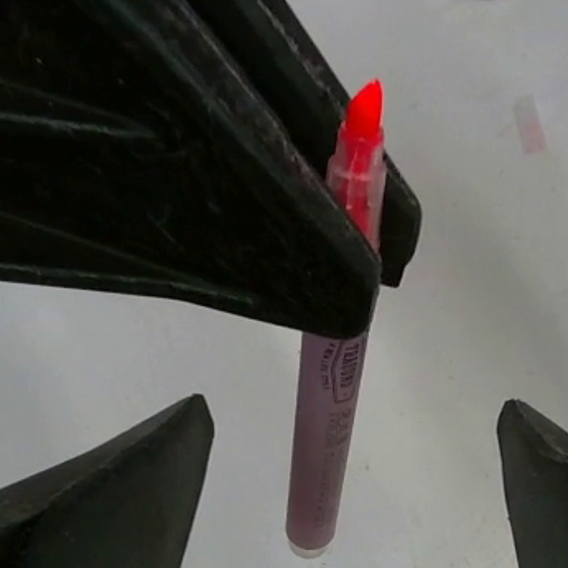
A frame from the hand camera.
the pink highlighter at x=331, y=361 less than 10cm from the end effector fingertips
yes
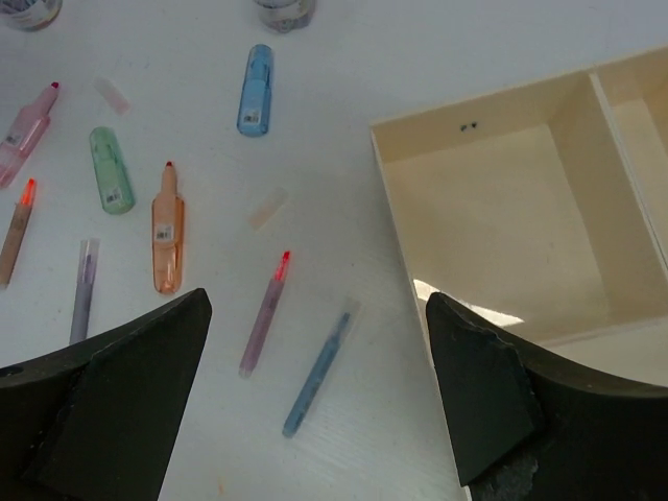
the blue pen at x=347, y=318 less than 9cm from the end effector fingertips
no
